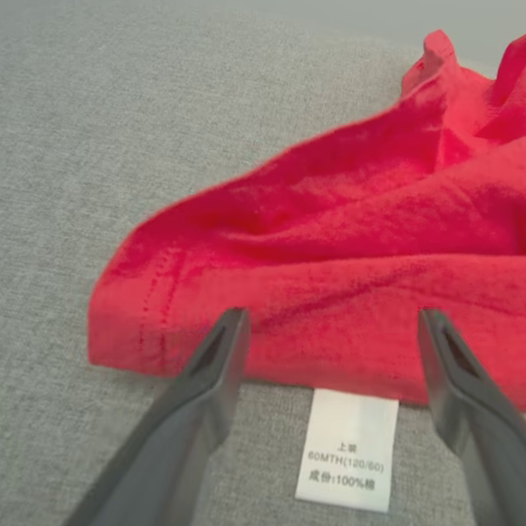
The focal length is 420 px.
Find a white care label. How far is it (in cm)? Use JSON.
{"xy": [352, 419], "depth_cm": 12.7}
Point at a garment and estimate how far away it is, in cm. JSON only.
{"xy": [480, 205], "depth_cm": 13.8}
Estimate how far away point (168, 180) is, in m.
0.175
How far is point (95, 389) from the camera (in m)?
0.123
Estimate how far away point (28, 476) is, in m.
0.108
